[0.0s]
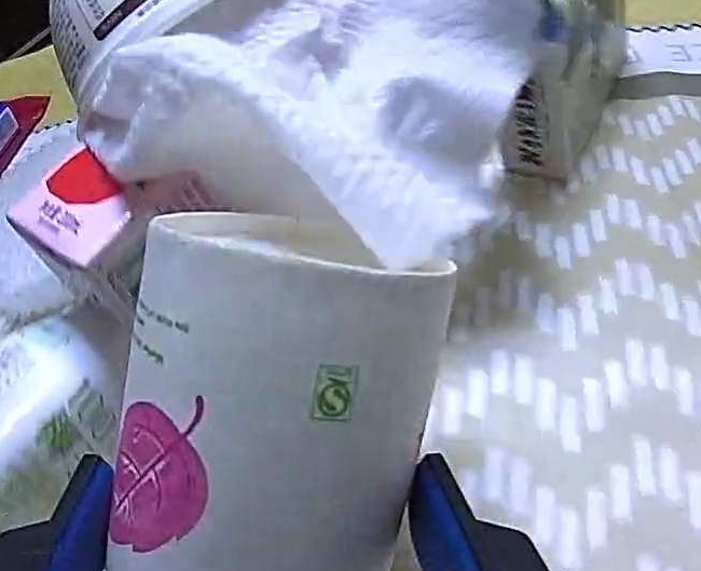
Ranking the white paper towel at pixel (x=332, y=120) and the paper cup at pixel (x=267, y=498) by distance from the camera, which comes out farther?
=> white paper towel
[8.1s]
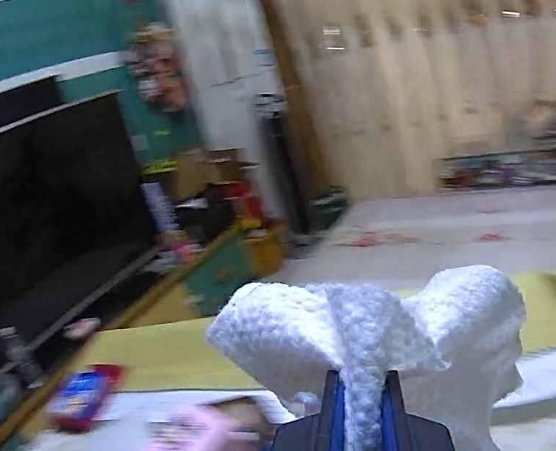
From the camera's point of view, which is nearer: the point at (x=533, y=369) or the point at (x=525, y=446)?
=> point at (x=525, y=446)
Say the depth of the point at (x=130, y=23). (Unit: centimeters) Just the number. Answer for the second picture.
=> 243.6
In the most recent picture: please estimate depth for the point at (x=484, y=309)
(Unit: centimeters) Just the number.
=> 12.6
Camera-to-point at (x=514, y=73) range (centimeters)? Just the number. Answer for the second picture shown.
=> 234.6
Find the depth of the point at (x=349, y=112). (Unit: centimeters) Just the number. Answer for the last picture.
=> 287.7
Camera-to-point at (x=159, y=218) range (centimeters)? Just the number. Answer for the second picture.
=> 219.2
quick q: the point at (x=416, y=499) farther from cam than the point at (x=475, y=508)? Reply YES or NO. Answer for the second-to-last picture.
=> NO
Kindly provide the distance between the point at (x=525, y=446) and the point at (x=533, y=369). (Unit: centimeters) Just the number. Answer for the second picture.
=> 8.0
